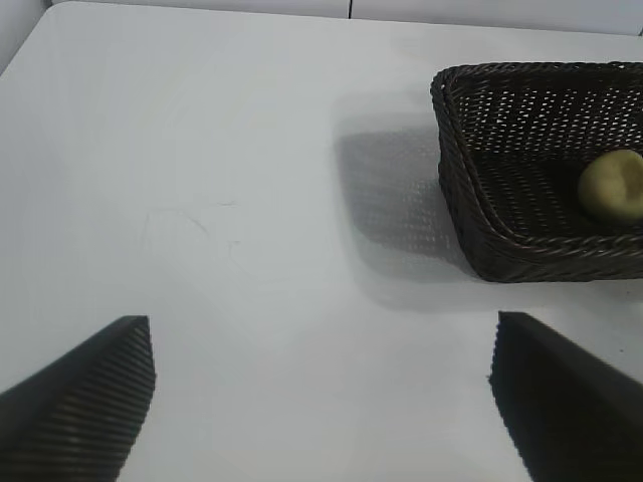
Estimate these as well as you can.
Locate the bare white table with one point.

(201, 200)

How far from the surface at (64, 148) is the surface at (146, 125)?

Roughly 7.8 cm

